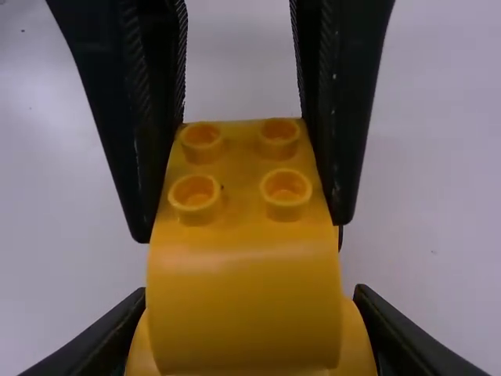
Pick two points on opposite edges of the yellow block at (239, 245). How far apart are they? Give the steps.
True size ≈ 3.6 cm
Edge pixels: (150, 249), (337, 242)
Size in pixels = √((337 − 150)² + (249 − 242)²) = 187 px
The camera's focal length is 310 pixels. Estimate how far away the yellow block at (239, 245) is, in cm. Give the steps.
Depth = focal length × true size / size in pixels = 310 × 3.6 / 187 = 6.0 cm
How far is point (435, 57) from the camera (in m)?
0.21
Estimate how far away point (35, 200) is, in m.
0.14
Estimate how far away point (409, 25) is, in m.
0.25
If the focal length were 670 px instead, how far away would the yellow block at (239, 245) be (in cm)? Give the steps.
Depth = focal length × true size / size in pixels = 670 × 3.6 / 187 = 12.9 cm
